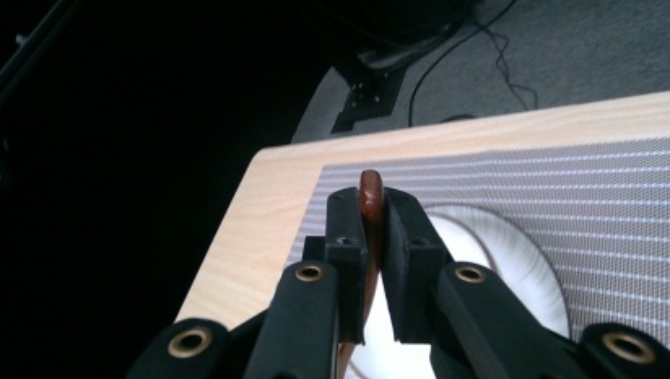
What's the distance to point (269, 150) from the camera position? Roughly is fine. 602 mm
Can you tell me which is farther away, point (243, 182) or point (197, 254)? point (197, 254)
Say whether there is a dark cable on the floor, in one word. Yes
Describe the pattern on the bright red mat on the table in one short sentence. The mat is grey rather than bright red, and it has pale stripes.
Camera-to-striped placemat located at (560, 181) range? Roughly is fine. 274 mm
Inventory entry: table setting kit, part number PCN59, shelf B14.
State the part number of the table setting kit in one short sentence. The part number of the table setting kit is PCN59.
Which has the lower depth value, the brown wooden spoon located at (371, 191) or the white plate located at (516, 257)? the brown wooden spoon
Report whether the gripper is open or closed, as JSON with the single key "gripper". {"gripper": "closed"}
